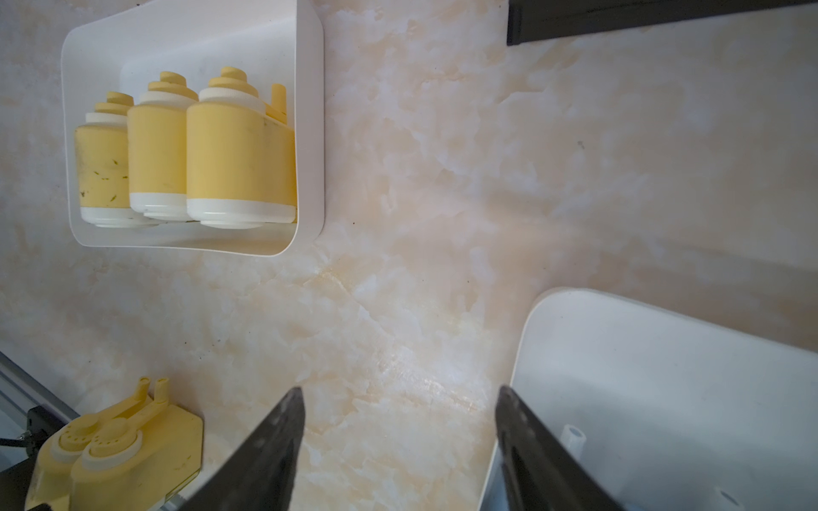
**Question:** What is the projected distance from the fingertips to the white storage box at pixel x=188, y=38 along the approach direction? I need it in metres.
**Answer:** 0.255 m

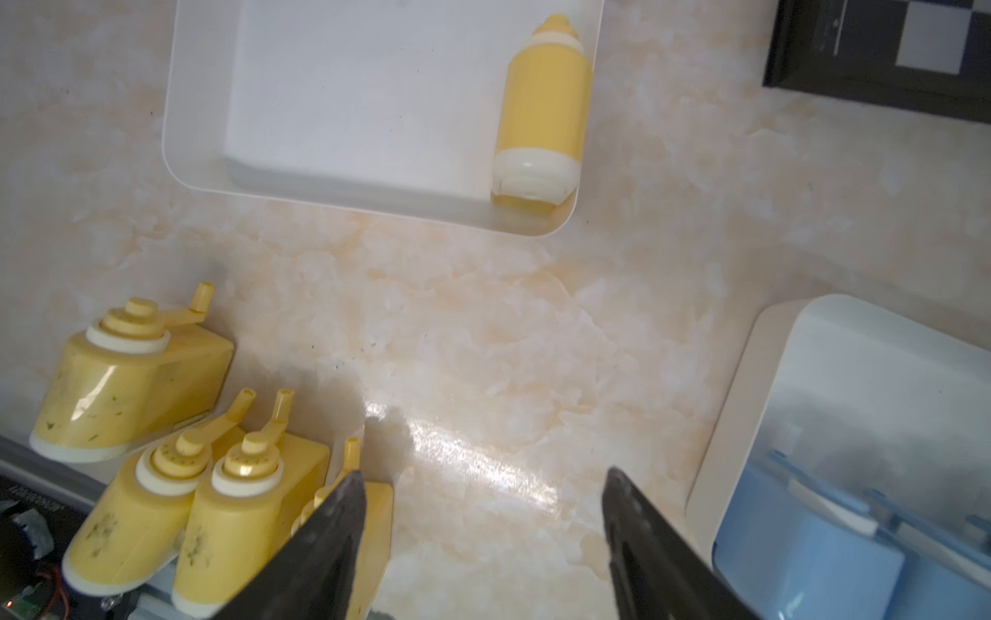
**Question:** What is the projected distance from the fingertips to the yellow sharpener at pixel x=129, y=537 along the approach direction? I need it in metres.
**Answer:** 0.047 m

